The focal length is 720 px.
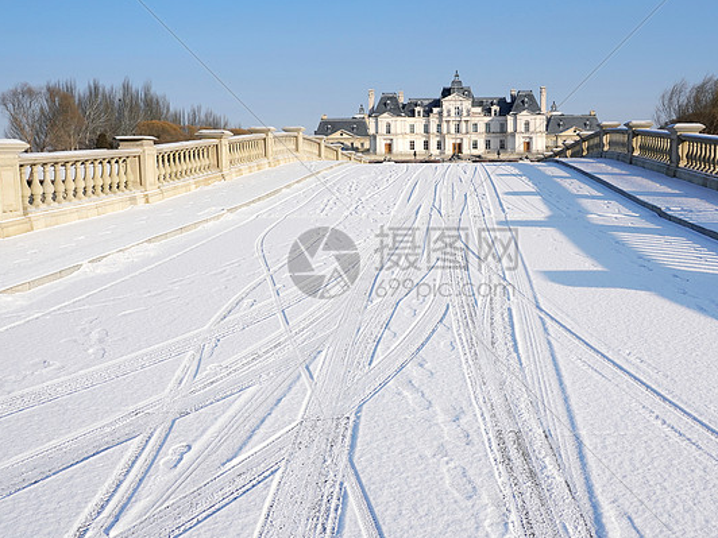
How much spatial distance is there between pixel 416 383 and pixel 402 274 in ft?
12.2

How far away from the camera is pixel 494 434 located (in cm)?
421

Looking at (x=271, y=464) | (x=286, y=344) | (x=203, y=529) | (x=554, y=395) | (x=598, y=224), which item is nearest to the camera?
(x=203, y=529)

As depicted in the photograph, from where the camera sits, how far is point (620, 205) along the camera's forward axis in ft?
48.3

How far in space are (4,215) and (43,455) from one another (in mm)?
8783

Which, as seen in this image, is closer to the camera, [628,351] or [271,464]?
[271,464]

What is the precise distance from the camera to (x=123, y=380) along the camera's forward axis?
210 inches

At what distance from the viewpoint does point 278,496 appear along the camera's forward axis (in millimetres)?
3622

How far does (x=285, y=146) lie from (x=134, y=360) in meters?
23.8

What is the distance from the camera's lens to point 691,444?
156 inches

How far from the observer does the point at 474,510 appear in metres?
3.42

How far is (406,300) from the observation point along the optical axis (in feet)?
24.5

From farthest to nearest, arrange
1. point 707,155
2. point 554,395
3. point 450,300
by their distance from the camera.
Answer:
point 707,155 > point 450,300 > point 554,395

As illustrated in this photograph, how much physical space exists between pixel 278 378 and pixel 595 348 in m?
2.53

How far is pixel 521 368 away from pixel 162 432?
2573 mm

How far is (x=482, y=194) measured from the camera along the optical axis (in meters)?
17.1

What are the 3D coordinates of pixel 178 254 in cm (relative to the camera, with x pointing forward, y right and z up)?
(1046, -256, 21)

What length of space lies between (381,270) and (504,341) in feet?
10.5

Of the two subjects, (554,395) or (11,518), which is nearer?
(11,518)

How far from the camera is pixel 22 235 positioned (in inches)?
473

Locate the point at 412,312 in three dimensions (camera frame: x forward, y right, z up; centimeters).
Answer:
(701, 53, -42)

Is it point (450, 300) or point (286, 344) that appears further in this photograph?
point (450, 300)

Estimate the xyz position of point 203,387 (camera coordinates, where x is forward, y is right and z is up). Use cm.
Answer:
(516, -110, -84)
